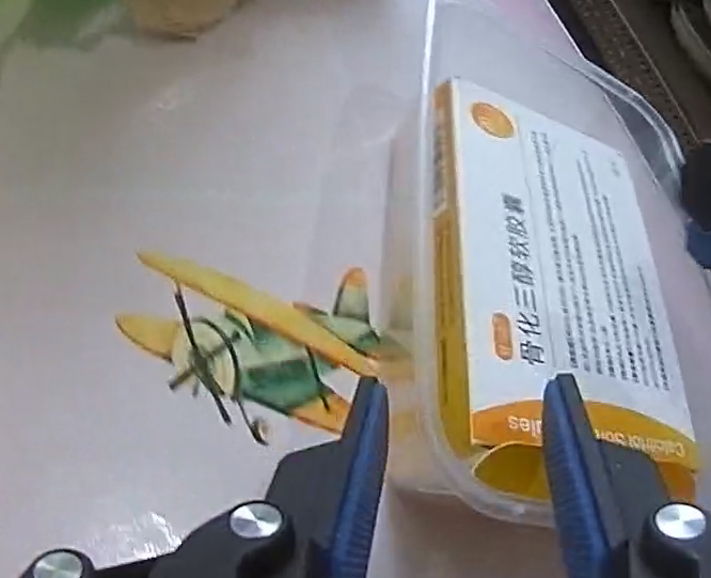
> what's the real distance the surface at x=22, y=27 to the surface at x=628, y=539
A rough figure will do. Don't use digits.
nineteen centimetres
> Now find how far the surface at x=200, y=80 is from the surface at x=390, y=118. A rough figure will do. Don't use digits.
seven centimetres
> From the camera, how far is the surface at x=99, y=302? A rough figure will do. Don't use digits.
fourteen centimetres
> How much farther off is the surface at x=390, y=118 than the surface at x=628, y=539? A rough figure will do. Don't use digits.
fifteen centimetres
> Give me the range from the camera to the surface at x=301, y=272. A rough figure will do. Don't use digits.
seventeen centimetres
